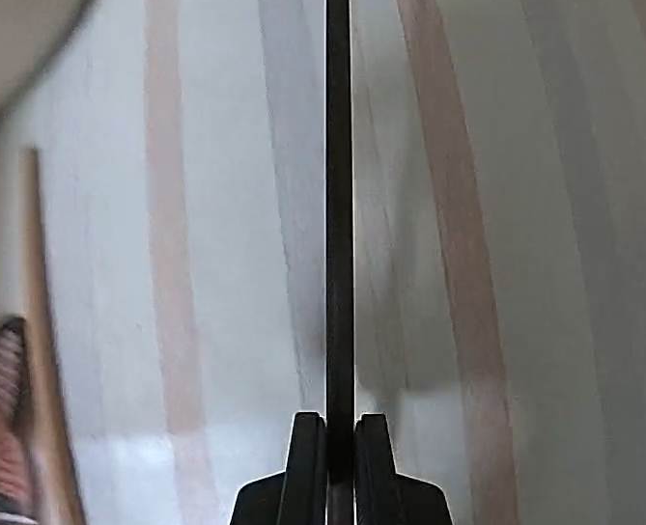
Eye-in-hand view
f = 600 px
What's the camera's distance to point x=425, y=276 (mm)? Digits only.
Answer:
165
What depth would a depth sensor at the camera report for point x=89, y=265 (mm)? Digits only.
Answer:
176
What's the length of the vector from point x=454, y=356 to point x=420, y=67 (mm)? Digits only.
Answer:
87
how far away is point x=397, y=315 from point x=89, y=265
I need it in mm. Digits only.
Answer:
96
How far from the camera would you say point x=454, y=356 is (mm)? Digits only.
Answer:
162
Checking: how far is point x=397, y=315 from my camera right now (mm)? Digits only.
Answer:
165
Give me the range from the camera to point x=177, y=146. I need it in mm. Digits only.
Answer:
178
At what distance from the camera does point x=84, y=297 appear (mm)? Digits only.
Answer:
175
